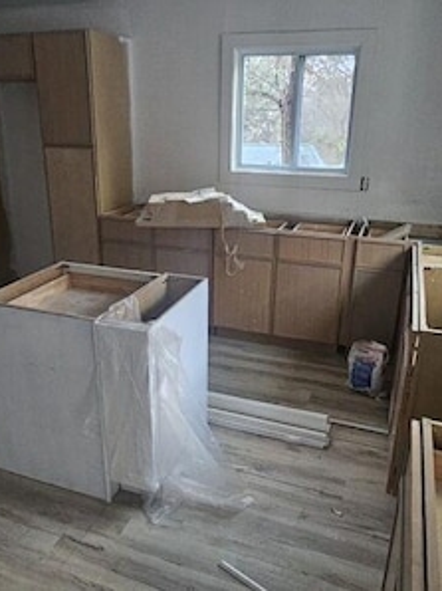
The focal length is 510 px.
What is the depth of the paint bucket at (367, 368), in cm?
292.0
